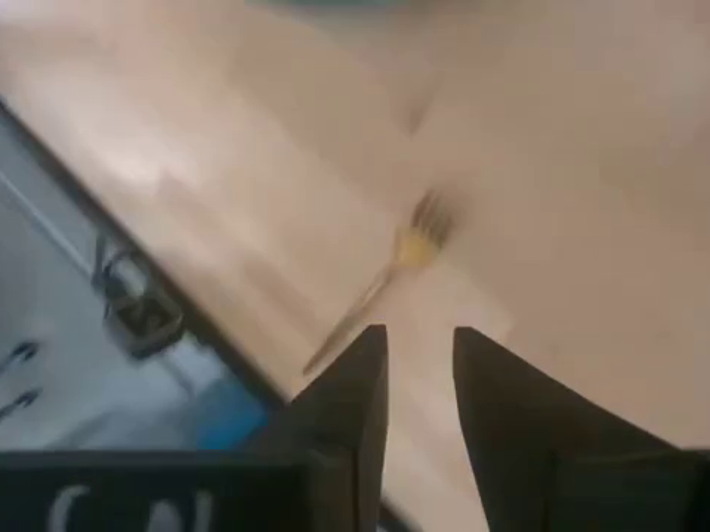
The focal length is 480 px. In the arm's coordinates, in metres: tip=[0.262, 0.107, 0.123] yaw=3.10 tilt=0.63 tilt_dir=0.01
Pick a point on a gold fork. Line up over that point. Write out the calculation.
Gold fork: pixel (423, 234)
Spot straight below the gripper: (586, 215)
Error right in the image ≈ -0.079 m
Error up in the image ≈ -0.023 m
Image right, in the arm's axes = (cos(yaw), sin(yaw)) = (cos(3.10), sin(3.10)) = (-0.999, 0.042)
Image up, in the arm's axes = (-sin(yaw), cos(yaw)) = (-0.042, -0.999)
Move = error right · image right + error up · image up = -0.079 · (-0.999, 0.042) + (-0.023) · (-0.042, -0.999) = (0.080, 0.020) m
New position = tip + move = (0.262, 0.107) + (0.080, 0.020) = (0.342, 0.127) m
Length of the move = √(0.080² + 0.020²) = 0.082 m
Lined up before the move (within 0.02 m)? 0.082 ≥ 0.02, so no
